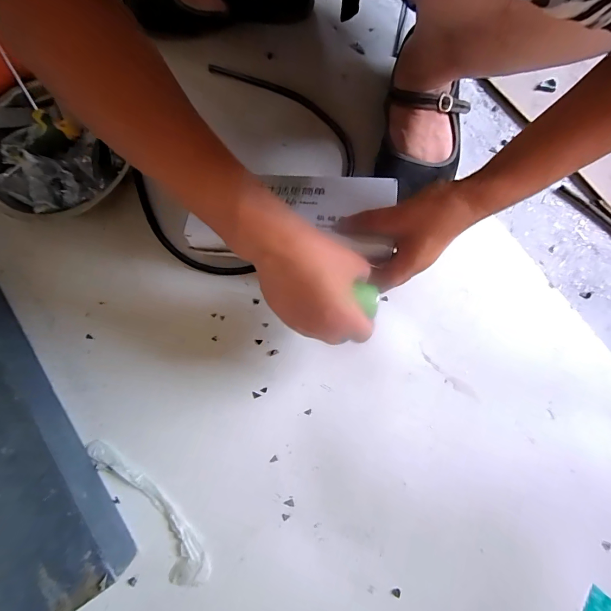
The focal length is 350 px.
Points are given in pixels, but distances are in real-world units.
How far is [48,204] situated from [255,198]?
279 millimetres

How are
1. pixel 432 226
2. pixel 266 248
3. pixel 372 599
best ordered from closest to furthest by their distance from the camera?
pixel 266 248
pixel 432 226
pixel 372 599

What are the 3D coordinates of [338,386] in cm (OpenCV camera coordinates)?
(3.8, 9.3, 40.3)

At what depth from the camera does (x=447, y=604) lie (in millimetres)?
364

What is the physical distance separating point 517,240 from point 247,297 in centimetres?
35.0

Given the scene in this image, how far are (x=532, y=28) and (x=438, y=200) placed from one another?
0.455ft

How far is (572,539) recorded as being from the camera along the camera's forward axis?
0.38 meters

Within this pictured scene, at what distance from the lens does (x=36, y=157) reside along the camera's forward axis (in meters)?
0.37

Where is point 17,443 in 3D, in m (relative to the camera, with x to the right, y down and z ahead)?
(-0.272, 0.130, 0.329)

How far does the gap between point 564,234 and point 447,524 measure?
0.38m

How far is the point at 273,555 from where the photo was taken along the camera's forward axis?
0.37 m

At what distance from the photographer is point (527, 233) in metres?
0.45

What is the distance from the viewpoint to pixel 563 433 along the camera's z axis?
39.8 cm

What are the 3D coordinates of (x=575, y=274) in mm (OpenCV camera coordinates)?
(341, -39, 441)

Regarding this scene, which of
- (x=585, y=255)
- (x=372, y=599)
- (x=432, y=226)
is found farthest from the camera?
(x=585, y=255)

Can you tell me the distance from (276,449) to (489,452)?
0.782 ft

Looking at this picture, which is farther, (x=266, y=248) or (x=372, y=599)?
(x=372, y=599)

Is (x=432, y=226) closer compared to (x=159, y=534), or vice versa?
(x=432, y=226)

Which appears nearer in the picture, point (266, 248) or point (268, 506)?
point (266, 248)

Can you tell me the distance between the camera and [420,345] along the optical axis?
0.41 metres

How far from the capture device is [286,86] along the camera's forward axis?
0.48m

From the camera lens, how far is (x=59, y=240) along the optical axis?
425 millimetres

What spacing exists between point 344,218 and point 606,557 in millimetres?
458
